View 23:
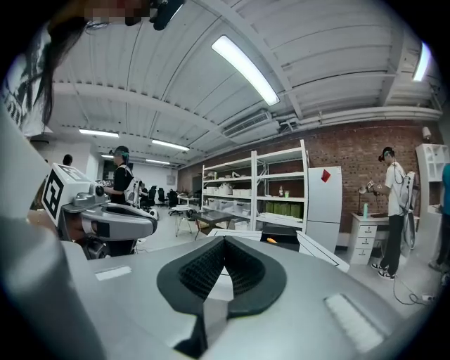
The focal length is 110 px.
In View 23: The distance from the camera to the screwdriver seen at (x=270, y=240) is 0.65 m.
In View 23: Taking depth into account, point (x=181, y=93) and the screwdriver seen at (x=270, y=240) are 2.64 m apart.
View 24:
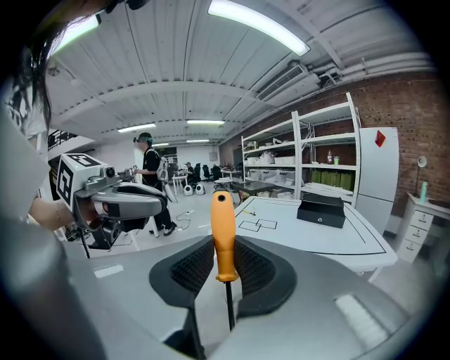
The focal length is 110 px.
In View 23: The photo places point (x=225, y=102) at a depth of 1.98 m.
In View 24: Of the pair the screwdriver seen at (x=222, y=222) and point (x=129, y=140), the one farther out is point (x=129, y=140).
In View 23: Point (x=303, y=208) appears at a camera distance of 1.78 m.
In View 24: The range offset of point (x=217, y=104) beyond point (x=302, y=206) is 2.37 m.
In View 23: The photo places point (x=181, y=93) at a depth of 1.65 m.
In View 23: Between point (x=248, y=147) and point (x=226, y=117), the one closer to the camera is point (x=226, y=117).
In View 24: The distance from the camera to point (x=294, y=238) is 0.36 m.
